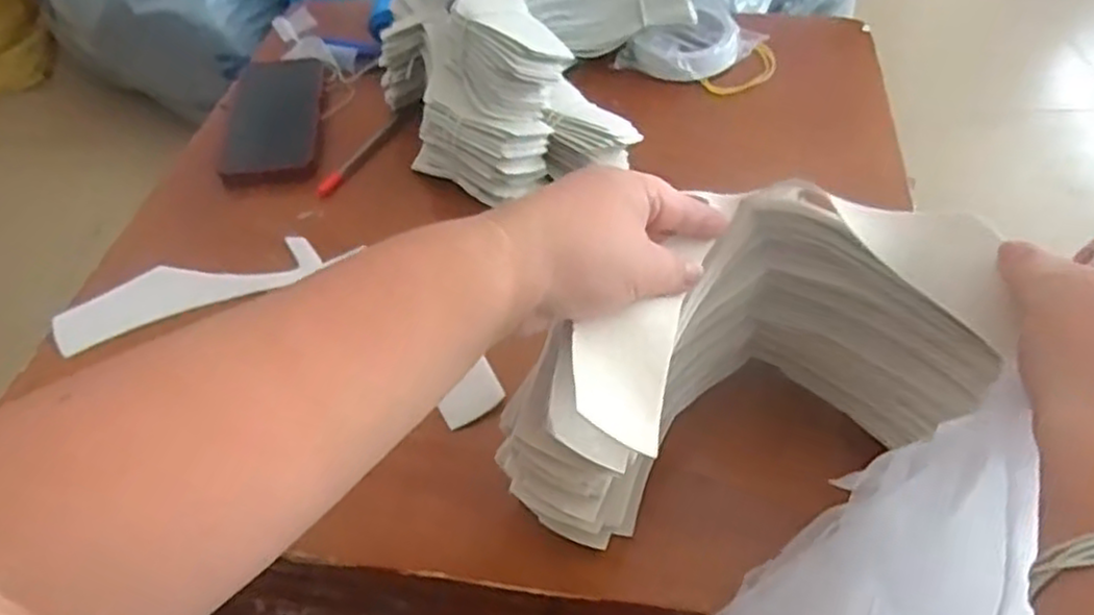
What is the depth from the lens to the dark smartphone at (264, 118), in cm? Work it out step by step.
Opposite edges: (275, 61), (275, 176)
Real span across the line of sight ≈ 10.1 cm
Apparent span = 176 - 61 = 115 px
Focal length ≈ 750 px
Depth = focal length × real span / apparent span = 750 × 10.1 / 115 = 65.9 cm
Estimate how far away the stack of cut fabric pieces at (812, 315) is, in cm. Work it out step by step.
Opposite edges: (500, 418), (1000, 244)
Real span across the line of sight ≈ 29.2 cm
Apparent span = √((1000 - 500)² + (418 - 244)²) = 529 px
Depth = focal length × real span / apparent span = 750 × 29.2 / 529 = 41.4 cm
